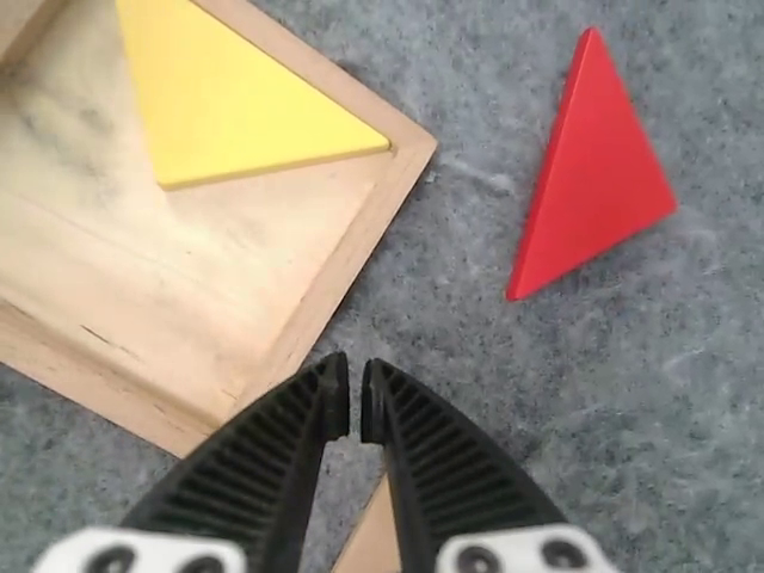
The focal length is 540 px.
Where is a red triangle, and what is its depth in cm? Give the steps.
Pixel: (590, 178)
Opposite edges: (543, 161), (676, 200)
Size in the image = √((676 - 543)² + (200 - 161)²) = 139 px
Physical size ≈ 4.9 cm
Distance from the camera = focal length × physical size / size in the image = 540 × 4.9 / 139 = 19.0 cm
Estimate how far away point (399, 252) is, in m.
0.177
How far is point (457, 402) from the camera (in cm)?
18.1
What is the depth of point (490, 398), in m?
0.183
